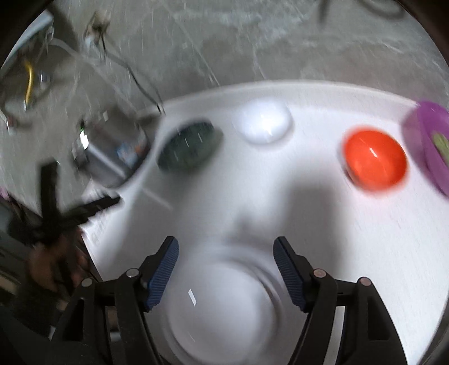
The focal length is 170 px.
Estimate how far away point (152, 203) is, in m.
0.375
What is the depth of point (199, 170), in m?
0.358
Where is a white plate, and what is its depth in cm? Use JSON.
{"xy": [221, 314], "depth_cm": 19.6}
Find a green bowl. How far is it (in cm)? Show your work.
Position in the image: (188, 148)
Edges: (165, 171), (213, 125)
Apparent size = sqrt((213 - 165)^2 + (171 - 125)^2) = 66 px
Actual size ≈ 14.0 cm
Distance = focal length * actual size / apparent size = 170 * 14.0 / 66 = 36.1 cm
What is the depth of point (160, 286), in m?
0.077
